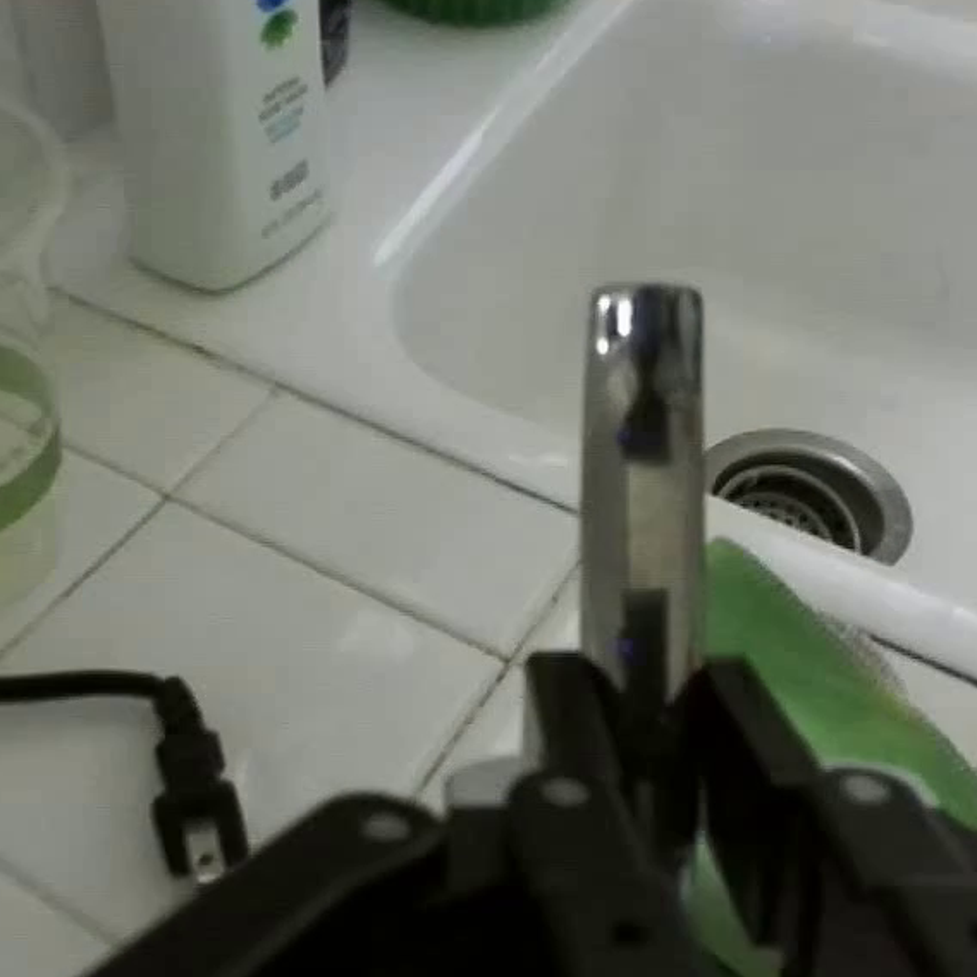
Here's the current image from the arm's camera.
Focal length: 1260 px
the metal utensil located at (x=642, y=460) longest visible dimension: 5.5 centimeters
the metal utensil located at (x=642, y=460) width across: 1.6 centimeters
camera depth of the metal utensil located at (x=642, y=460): 16.3 centimeters
